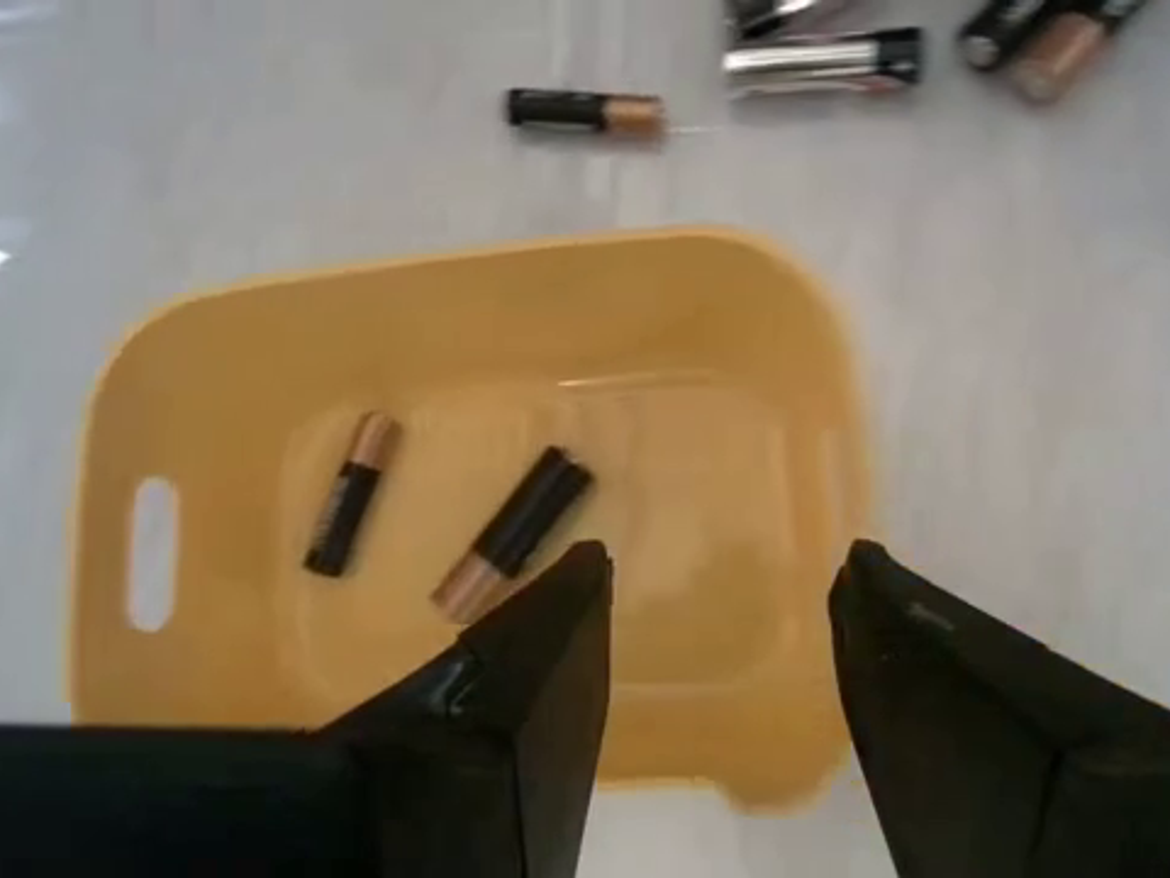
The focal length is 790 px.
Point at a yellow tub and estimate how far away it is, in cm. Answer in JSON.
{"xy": [205, 393], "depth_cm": 17.7}
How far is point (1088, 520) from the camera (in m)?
0.180
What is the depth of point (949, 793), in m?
0.071
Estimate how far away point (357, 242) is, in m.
0.226
